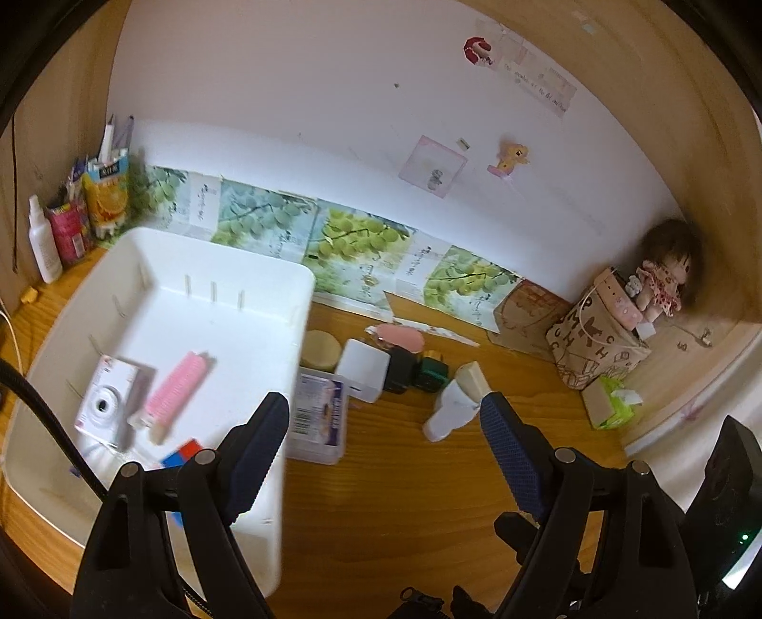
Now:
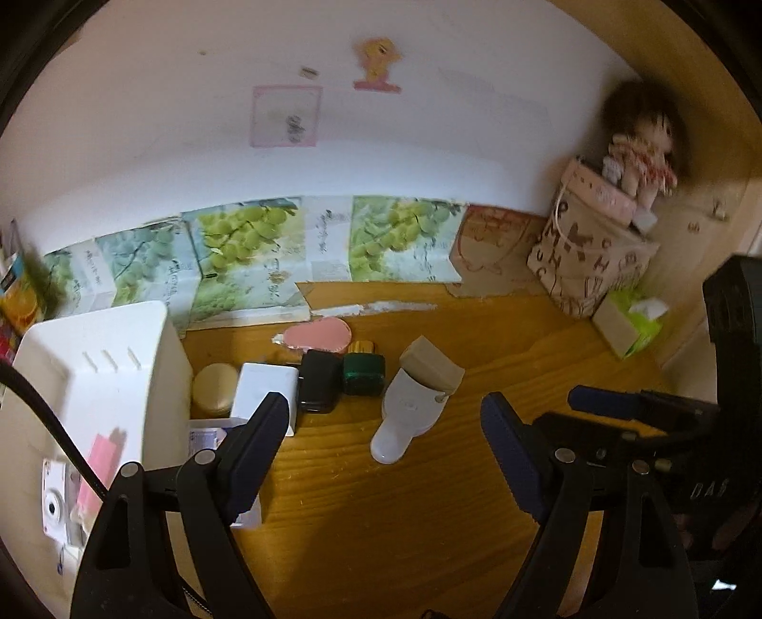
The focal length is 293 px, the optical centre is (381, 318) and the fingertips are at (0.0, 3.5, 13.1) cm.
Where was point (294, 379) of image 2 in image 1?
[387, 362]
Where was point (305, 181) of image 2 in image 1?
[424, 219]
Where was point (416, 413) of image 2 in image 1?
[460, 412]
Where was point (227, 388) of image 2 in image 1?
[330, 353]
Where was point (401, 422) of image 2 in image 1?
[450, 415]
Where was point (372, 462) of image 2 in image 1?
[422, 437]
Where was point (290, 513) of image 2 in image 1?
[356, 458]
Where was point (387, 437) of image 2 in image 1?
[439, 422]
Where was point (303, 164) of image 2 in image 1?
[429, 206]
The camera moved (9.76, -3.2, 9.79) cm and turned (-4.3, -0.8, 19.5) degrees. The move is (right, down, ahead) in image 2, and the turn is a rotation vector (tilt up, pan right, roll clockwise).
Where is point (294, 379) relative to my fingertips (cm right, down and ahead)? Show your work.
Same point in image 1: (387, 362)
Lens distortion: small
With the camera's turn undone = (387, 362) rotated by (4.3, 0.8, -19.5) degrees = (402, 335)
Disparity in x = 402 − 294 = 108 px
Pixels from centre = 402 − 381 = 21 px
Depth = (focal length × move right − pixels from centre × move ahead) / disparity = (293 × 9.76 − 21 × 9.79) / 108 = (2859.68 − 205.59) / 108 = 2654.09 / 108 = 24.6 cm
Right of the camera ≈ -7.6 cm
Down from the camera ≈ 5.3 cm
From the fingertips = (right, down, depth) − fingertips = (-7.6, 5.3, 24.6) − (0.0, 3.5, 13.1) = (-7.6, 1.8, 11.5) cm
Between the fingers? no
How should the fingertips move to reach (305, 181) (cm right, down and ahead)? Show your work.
Same point in image 1: (424, 219)
Lens distortion: too large to triangulate
Depth ≈ 29.8 cm
Right of the camera ≈ -8.6 cm
Down from the camera ≈ -15.5 cm
From the fingertips = (right, down, depth) − fingertips = (-8.6, -15.5, 29.8) − (0.0, 3.5, 13.1) = (-8.6, -19.0, 16.7) cm
Between the fingers? no
